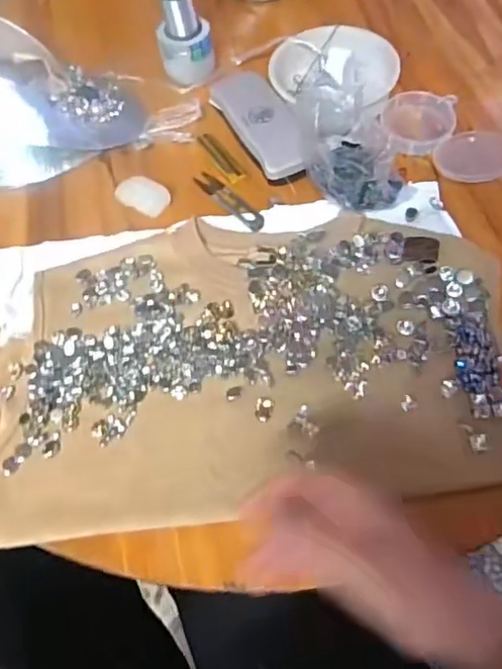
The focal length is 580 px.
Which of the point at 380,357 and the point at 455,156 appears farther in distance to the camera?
the point at 455,156

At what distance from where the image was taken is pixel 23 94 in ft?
1.913

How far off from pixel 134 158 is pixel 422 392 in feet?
1.298

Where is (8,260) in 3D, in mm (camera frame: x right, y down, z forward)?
(-235, -77, 581)

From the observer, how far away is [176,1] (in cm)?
60.2

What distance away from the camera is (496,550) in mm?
1124

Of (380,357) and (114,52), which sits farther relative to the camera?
(114,52)

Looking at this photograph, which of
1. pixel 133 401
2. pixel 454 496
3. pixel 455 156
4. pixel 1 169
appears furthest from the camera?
pixel 1 169

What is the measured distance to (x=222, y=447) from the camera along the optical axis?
0.483 m

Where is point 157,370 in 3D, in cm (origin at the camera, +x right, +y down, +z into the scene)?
(-7.9, 2.6, 51.5)

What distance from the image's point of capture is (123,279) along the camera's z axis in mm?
556

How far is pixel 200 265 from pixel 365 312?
16.1cm

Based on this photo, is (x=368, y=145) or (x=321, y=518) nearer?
(x=321, y=518)

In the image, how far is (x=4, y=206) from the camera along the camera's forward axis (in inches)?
24.45

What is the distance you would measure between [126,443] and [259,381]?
11.7 cm

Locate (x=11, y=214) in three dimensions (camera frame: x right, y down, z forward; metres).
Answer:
(-0.249, -0.130, 0.615)

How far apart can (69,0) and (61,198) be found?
36.3 centimetres

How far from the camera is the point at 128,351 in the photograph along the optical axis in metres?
0.523

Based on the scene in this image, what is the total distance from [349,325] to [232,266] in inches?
4.91

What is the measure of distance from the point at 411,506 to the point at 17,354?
0.349 metres

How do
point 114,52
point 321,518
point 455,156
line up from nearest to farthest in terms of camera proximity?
point 321,518, point 455,156, point 114,52

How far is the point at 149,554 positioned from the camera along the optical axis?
462 mm

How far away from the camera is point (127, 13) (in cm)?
75.6
